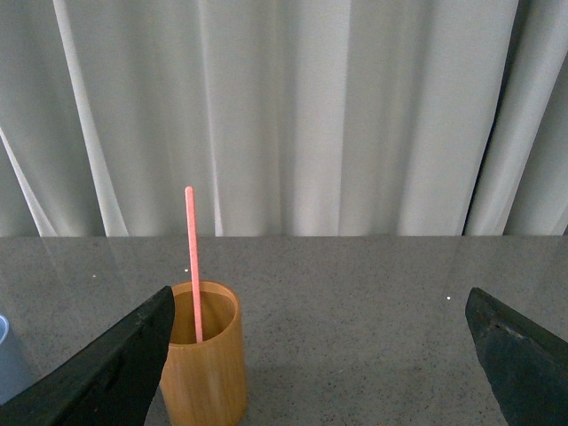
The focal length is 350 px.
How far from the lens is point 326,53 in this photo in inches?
19.12

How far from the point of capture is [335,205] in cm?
61.0

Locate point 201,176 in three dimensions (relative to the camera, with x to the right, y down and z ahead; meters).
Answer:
(-0.145, -0.072, 0.616)

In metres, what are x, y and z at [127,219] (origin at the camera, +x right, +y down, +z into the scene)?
(-0.279, 0.004, 0.624)

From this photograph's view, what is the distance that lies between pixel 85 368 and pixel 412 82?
22.18 inches

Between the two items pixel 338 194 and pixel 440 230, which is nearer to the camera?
pixel 338 194

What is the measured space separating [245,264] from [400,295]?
241mm

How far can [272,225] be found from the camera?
0.65m

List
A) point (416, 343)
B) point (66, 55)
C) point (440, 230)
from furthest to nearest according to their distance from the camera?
point (440, 230)
point (66, 55)
point (416, 343)

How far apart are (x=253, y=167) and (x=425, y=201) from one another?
0.996ft

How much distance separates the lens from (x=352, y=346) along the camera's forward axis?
0.43 metres

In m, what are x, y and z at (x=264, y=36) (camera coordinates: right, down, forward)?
(-0.027, -0.251, 0.487)

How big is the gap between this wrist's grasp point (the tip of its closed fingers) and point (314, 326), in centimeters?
37.6

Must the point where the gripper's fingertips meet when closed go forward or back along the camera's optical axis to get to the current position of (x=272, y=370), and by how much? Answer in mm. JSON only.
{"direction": "forward", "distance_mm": 298}

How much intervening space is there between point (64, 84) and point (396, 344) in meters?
0.60

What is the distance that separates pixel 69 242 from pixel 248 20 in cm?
48.2

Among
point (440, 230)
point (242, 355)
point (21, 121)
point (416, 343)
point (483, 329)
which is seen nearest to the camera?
point (483, 329)

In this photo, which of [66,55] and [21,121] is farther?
[21,121]

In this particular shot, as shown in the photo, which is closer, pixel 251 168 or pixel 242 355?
pixel 242 355

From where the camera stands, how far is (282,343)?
43.4 centimetres

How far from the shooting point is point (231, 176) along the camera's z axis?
57.9 centimetres

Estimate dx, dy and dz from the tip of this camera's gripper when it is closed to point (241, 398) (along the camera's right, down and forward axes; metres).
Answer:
(-0.049, 0.153, 0.240)

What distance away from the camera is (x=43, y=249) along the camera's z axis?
23.93 inches

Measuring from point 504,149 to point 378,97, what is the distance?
228mm

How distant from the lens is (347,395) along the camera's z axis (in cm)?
37.3

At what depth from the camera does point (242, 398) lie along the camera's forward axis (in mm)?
343

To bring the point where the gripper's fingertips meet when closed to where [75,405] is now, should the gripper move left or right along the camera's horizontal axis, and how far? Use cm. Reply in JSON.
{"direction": "left", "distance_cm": 4.4}
